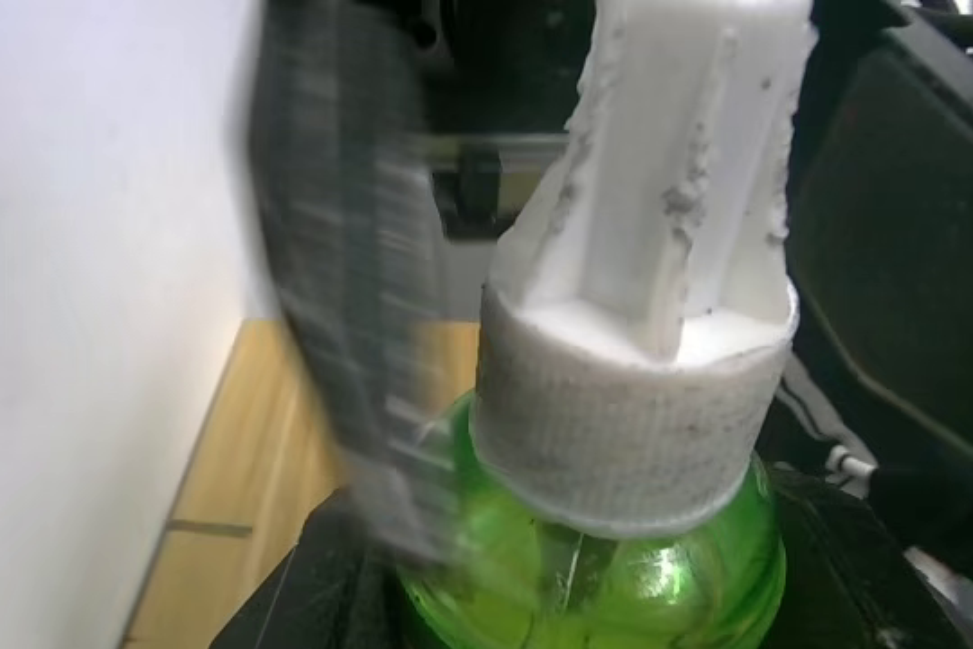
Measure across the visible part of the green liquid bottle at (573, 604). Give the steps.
Real span ≈ 3.4 cm
Edges: (409, 569), (757, 644)
Span in the image = √((757 − 409)² + (644 − 569)²) = 356 px
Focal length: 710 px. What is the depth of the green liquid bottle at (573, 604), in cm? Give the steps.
Depth = focal length × real span ÷ span in the image = 710 × 3.4 ÷ 356 = 6.8 cm
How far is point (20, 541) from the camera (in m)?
0.261
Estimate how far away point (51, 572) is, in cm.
27.9
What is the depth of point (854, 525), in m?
0.071
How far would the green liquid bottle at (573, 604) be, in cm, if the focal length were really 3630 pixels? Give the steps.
Depth = focal length × real span ÷ span in the image = 3630 × 3.4 ÷ 356 = 34.7 cm
